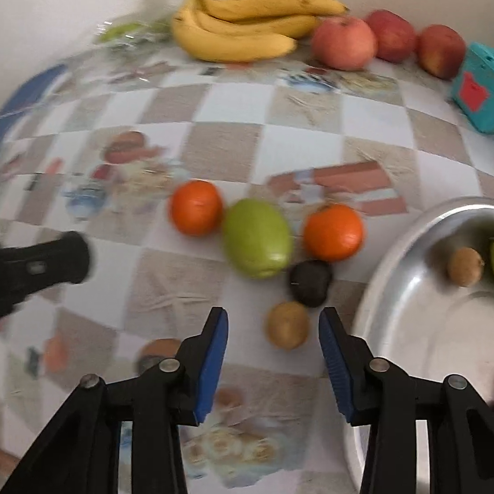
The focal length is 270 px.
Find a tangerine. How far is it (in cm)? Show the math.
Pixel: (194, 203)
Endpoints: (169, 208), (223, 208)
Apparent size = 223 - 169 = 54 px
True size ≈ 3.4 cm
Depth = focal length × true size / apparent size = 270 × 3.4 / 54 = 17.0 cm
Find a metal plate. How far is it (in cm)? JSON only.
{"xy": [415, 319], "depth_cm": 14.8}
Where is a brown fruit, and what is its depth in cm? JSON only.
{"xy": [466, 263], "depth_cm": 14.0}
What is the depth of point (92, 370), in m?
0.14
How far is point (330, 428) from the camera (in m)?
0.13
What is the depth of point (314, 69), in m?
0.25
